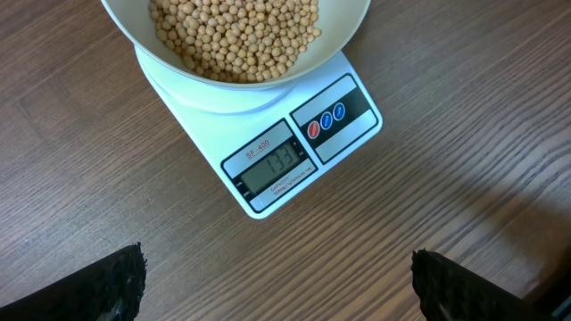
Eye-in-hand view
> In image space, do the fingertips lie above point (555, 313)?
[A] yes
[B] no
A
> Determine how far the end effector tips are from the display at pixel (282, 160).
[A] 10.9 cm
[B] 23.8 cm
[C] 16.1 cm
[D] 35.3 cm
C
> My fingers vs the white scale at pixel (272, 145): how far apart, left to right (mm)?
11 mm to the left
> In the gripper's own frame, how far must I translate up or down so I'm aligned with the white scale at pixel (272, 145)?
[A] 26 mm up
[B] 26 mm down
B
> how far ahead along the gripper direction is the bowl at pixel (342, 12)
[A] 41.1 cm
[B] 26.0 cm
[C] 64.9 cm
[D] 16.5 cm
D
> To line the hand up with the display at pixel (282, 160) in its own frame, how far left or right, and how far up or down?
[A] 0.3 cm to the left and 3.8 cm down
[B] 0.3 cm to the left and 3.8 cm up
A
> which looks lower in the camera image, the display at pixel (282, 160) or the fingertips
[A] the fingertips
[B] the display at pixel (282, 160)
A
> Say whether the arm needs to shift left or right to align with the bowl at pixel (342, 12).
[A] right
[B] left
A
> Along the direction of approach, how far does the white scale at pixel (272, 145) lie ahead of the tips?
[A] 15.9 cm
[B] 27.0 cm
A
